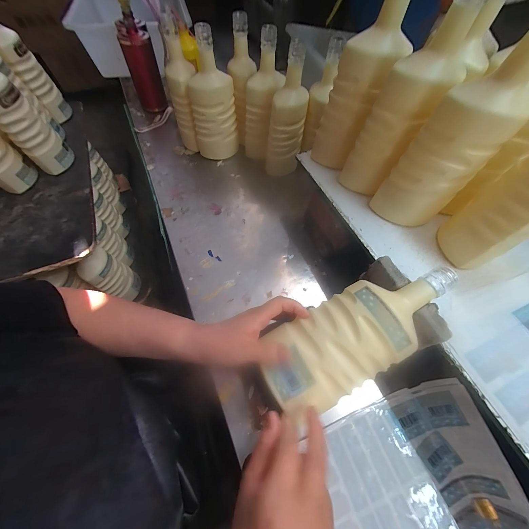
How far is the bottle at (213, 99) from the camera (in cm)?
54.5
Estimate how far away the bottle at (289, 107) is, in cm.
51.8
